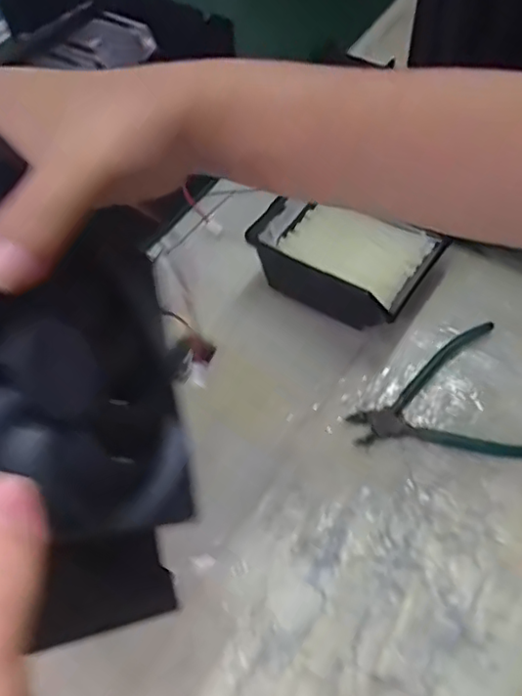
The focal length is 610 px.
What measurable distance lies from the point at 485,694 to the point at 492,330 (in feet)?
0.881

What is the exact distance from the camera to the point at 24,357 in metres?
0.209

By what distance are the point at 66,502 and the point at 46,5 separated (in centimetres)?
67.8

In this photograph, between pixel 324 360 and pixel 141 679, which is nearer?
pixel 141 679

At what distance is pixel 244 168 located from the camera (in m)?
0.285

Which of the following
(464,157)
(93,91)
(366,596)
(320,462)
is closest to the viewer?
(93,91)

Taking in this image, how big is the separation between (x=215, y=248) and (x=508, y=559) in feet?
1.192

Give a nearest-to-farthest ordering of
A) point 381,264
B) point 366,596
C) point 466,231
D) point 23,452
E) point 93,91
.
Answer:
point 23,452 < point 93,91 < point 466,231 < point 366,596 < point 381,264

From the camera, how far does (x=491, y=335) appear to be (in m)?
0.492

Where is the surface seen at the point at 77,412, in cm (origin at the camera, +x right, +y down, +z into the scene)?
(-6.6, 2.3, 21.9)

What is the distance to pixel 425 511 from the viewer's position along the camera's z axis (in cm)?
40.9

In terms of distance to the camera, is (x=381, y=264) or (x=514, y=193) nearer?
(x=514, y=193)

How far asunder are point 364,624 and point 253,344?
23.6 centimetres

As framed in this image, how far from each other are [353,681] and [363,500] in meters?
0.119

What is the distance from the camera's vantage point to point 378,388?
1.558 ft

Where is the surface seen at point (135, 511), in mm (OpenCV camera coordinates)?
(-47, 61, 225)

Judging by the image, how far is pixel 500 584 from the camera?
0.380m

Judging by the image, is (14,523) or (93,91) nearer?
(14,523)

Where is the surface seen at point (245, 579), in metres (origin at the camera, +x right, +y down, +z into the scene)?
(-0.010, 0.151, 0.389)

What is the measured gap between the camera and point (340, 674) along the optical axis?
35.6 centimetres

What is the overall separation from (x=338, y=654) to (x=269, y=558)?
0.240 feet

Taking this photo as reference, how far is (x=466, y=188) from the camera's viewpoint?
12.20 inches

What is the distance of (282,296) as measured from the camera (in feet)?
1.739
